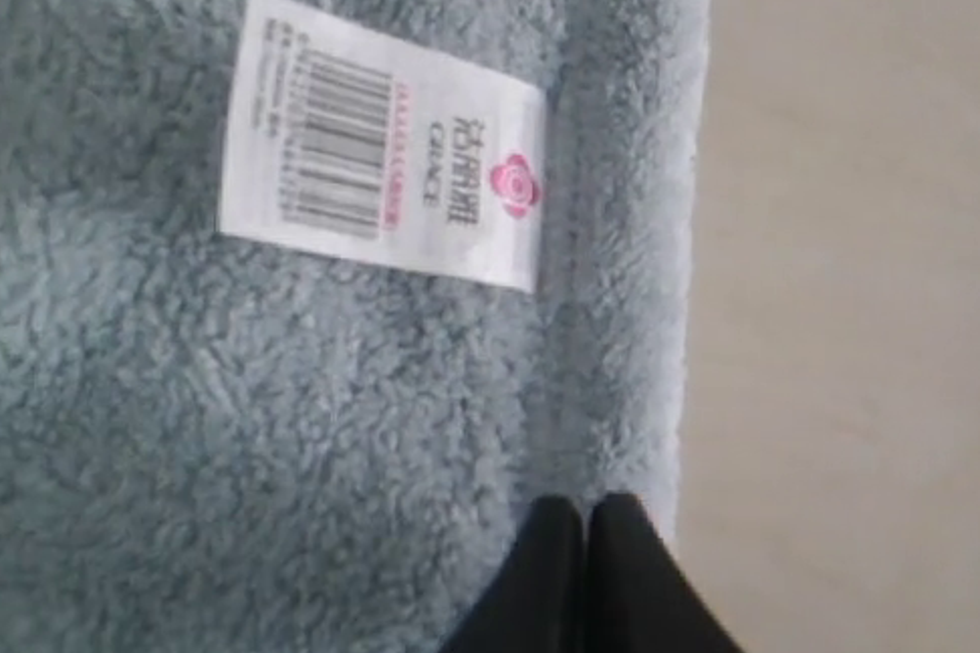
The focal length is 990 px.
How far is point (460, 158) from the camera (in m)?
0.14
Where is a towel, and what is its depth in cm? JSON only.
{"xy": [251, 464], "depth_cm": 13.1}
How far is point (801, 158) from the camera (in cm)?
15.1
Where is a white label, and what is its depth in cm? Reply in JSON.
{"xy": [386, 152], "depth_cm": 13.1}
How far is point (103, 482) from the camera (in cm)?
12.7
